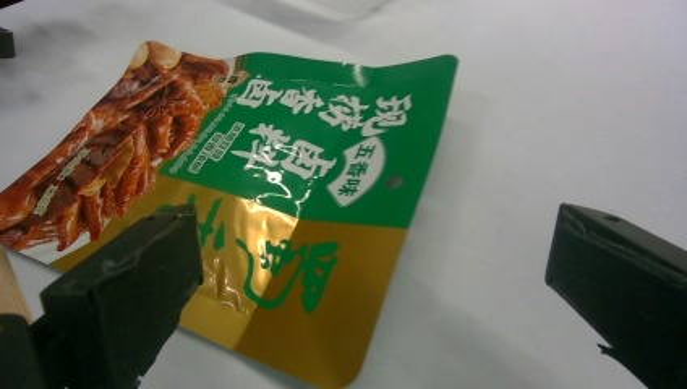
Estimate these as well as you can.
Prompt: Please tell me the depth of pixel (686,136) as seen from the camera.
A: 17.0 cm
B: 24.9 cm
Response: A

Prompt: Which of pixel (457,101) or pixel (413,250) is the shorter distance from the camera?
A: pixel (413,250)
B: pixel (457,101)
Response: A

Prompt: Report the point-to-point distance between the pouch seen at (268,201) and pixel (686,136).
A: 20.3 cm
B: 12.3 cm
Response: A

